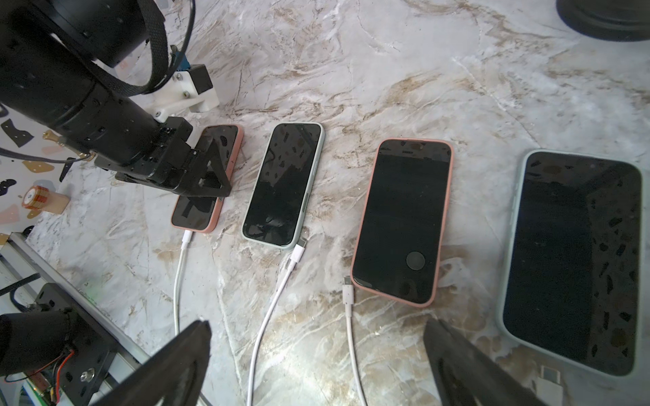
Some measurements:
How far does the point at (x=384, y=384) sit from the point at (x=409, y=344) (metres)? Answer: Around 0.037 metres
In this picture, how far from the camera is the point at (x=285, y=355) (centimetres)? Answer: Around 22.0 centimetres
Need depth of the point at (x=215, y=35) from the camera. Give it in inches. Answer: Around 17.4 inches
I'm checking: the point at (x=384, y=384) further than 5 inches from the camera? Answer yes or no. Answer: Yes
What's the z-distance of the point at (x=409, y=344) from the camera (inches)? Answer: Around 7.6 inches
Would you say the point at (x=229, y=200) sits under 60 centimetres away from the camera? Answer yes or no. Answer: Yes
